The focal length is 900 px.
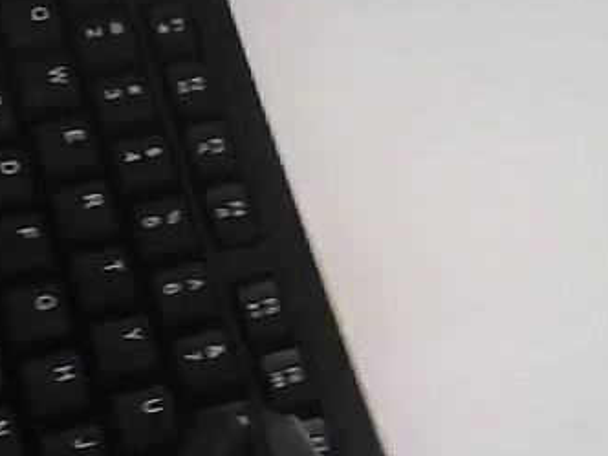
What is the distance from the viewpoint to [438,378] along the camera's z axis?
0.267m

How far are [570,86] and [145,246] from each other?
0.510 ft

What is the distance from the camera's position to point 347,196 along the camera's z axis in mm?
278

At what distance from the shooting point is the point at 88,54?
250 mm

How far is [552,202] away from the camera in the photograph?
0.293 m

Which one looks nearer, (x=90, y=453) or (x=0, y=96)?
(x=90, y=453)

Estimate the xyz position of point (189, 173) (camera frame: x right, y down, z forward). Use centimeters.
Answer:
(-3.2, -1.5, 24.8)

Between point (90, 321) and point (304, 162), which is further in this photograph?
point (304, 162)

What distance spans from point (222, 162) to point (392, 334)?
7.2 centimetres

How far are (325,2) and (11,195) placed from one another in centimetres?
12.3

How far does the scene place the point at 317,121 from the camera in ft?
0.930

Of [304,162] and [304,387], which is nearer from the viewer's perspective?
[304,387]

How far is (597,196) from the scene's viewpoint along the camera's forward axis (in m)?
0.297

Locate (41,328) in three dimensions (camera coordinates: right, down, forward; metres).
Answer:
(-0.067, 0.025, 0.224)

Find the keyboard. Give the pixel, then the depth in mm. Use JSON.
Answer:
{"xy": [0, 238], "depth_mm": 229}

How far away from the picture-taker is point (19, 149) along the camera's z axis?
238 millimetres

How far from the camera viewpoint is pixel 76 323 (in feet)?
0.747

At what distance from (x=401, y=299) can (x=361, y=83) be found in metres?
0.071
